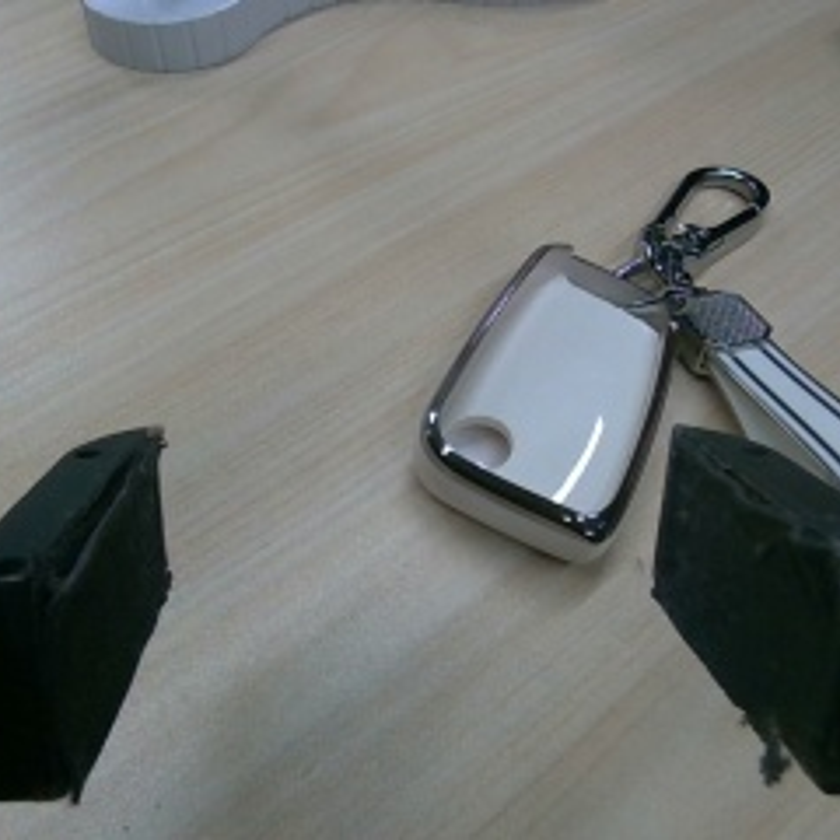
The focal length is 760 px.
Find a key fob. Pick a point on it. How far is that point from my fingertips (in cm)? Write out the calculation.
Where the fingertips would meet: at (418, 471), depth ≈ 11.4 cm
Key fob: at (547, 407), depth ≈ 15.1 cm
Ahead = object depth - fingertip depth = 15.1 - 11.4 = 3.7 cm
Right of the fingertips ≈ 2.9 cm
Down from the fingertips ≈ -1.0 cm
Distance = √(ahead² + right² + down²) = √(3.7² + 2.9² + (-1.0)²) = 4.8 cm
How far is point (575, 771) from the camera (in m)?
0.12
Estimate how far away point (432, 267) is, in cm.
18.8
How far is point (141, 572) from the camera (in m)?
0.09
